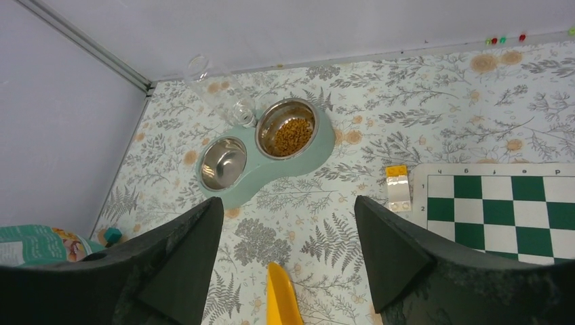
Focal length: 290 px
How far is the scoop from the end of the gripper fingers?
The fingertips are 34.8 cm from the scoop.
